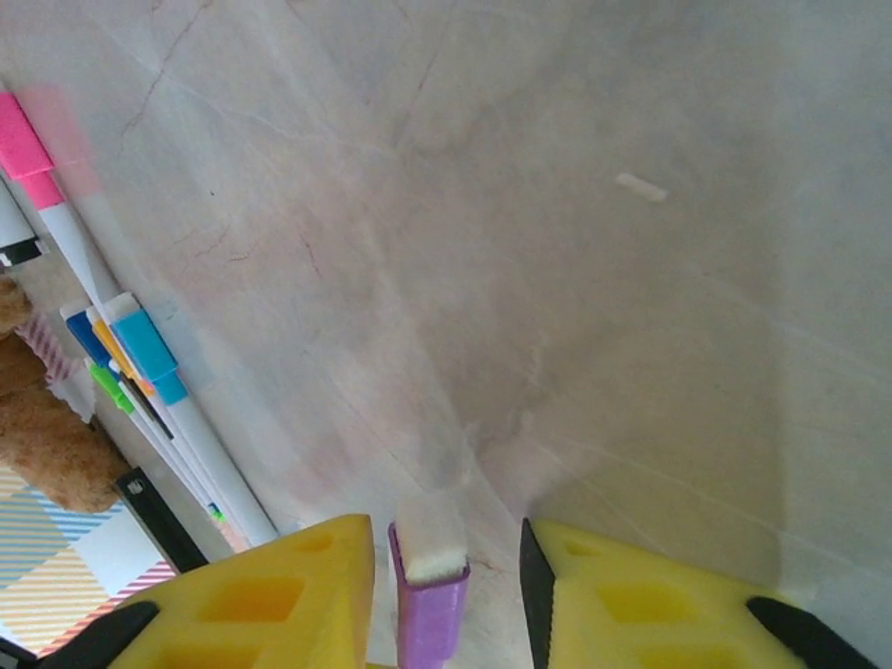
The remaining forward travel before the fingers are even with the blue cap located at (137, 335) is 10.2 centimeters.
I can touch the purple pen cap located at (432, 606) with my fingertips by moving 0.2 centimeters to the left, 0.1 centimeters down and 1.1 centimeters back.
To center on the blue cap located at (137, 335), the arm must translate left.
